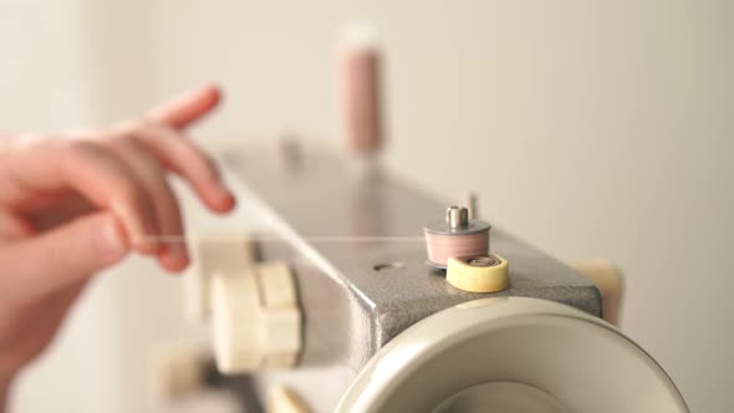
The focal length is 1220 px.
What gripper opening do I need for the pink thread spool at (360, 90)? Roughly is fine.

2 cm

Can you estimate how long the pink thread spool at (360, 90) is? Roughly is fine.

6 cm

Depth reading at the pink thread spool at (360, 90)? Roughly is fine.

58 cm

